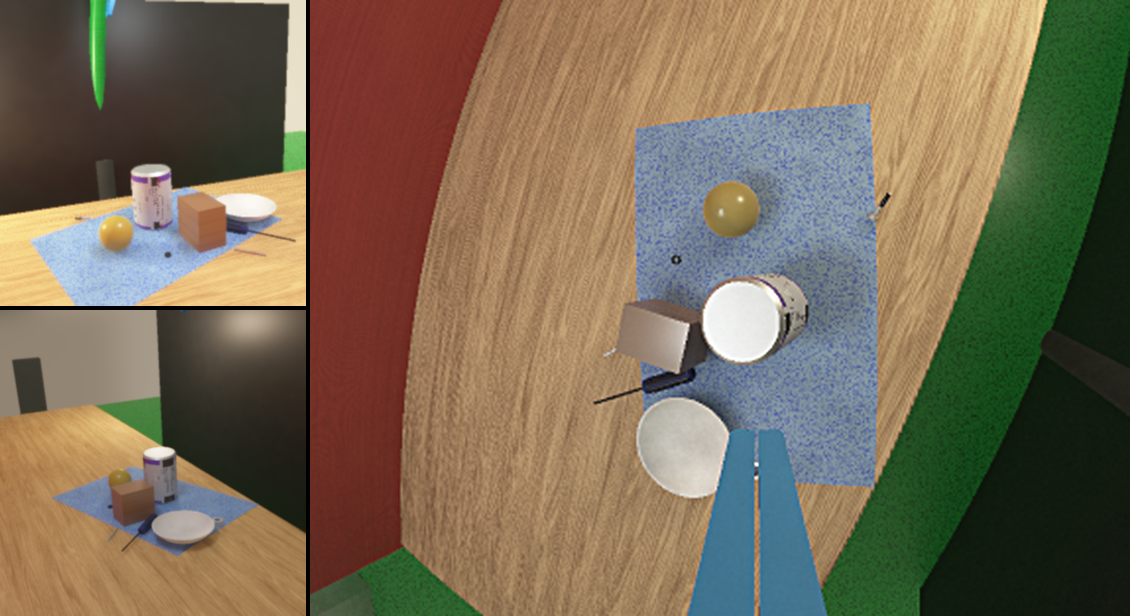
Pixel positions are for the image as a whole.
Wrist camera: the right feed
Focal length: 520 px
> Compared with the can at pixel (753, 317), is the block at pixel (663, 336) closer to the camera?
no
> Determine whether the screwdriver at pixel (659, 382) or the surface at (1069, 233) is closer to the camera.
the screwdriver at pixel (659, 382)
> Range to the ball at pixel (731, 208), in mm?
approx. 478 millimetres
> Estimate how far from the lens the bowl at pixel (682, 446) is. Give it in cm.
approx. 57.6 centimetres
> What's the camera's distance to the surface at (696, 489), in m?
approx. 0.561 metres
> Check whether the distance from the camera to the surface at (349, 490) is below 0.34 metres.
no
